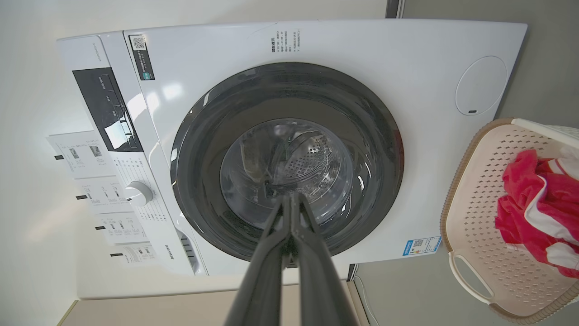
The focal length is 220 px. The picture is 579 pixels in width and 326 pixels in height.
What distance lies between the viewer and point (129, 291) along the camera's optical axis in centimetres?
110.8

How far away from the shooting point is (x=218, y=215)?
0.508 m

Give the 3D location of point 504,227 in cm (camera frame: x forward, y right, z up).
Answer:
(40.3, 40.6, -11.9)

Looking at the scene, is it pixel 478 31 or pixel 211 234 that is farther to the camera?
pixel 211 234

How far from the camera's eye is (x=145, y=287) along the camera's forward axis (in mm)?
1106

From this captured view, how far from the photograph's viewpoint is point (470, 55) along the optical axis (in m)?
0.376

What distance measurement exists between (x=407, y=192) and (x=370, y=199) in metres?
0.097

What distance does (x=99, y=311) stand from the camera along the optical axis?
1.070 meters

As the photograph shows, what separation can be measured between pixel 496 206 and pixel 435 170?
12.6cm

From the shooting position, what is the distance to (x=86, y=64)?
36.5cm

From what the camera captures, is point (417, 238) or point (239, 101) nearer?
point (239, 101)

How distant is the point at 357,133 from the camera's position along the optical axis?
425mm

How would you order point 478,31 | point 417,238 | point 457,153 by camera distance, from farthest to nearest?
point 417,238 > point 457,153 > point 478,31

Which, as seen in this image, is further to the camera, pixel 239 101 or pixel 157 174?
pixel 157 174

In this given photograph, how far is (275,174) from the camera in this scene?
20.40 inches

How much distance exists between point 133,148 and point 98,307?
1.195 meters

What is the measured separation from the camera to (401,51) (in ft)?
1.211

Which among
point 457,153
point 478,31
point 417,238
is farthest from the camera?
point 417,238

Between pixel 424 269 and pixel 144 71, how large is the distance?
974 millimetres

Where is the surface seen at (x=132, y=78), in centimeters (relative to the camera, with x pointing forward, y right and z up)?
(37.7, -27.2, 14.9)

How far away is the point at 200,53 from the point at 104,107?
216 millimetres

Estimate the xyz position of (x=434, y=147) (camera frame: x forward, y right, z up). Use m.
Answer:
(0.465, 0.308, 0.033)

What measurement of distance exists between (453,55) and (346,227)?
0.411 meters
